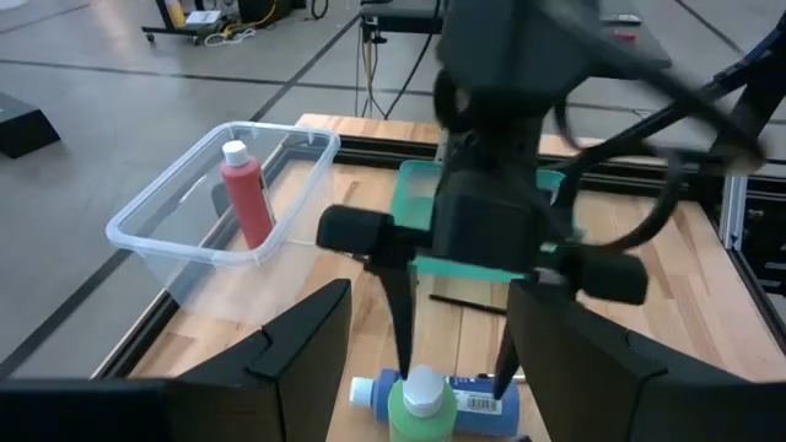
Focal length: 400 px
Held up as a printed transparency and seen from its printed side, which side of the green bottle at <421, 399> would the red bottle at <241, 171> be on, left or right? Answer: left
Taking x as the pixel column, increasing rightward, which object would argmin over x return: the red bottle at <241, 171> or the green bottle at <421, 399>? Answer: the red bottle
Suppose you list the objects from nearest to farthest relative to the camera. Is the green bottle at <421, 399> listed later than the red bottle at <241, 171>? Answer: no
